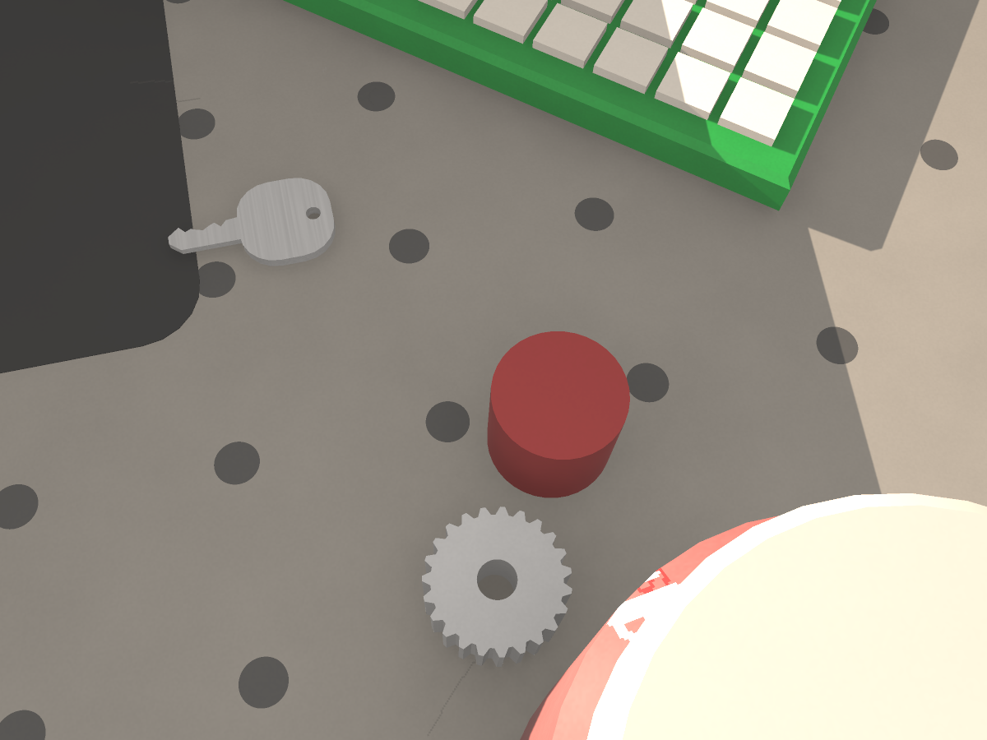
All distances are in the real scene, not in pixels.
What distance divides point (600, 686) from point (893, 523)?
0.04 m

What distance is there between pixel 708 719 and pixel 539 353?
128mm

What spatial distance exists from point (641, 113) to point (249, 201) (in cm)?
11.1

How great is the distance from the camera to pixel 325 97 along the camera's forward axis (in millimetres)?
281

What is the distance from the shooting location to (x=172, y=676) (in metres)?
0.21

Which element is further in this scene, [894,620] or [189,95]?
[189,95]

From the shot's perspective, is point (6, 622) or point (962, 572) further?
point (6, 622)

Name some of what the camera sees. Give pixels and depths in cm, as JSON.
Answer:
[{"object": "gear", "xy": [507, 559], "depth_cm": 21.1}, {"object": "cap", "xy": [555, 413], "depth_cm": 21.1}]

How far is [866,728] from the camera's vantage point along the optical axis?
9.6 centimetres

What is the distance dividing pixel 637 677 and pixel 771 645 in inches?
0.57

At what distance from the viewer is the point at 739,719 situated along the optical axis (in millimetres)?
96

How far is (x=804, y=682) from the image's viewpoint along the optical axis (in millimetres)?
97

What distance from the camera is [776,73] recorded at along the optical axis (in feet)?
0.88

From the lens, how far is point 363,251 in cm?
26.0

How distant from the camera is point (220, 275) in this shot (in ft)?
0.84

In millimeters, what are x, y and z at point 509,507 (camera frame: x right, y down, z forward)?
(4, 33, 232)

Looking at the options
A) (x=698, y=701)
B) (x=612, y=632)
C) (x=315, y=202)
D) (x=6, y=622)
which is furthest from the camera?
(x=315, y=202)

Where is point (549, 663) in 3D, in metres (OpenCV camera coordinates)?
(0.013, 0.067, 0.217)
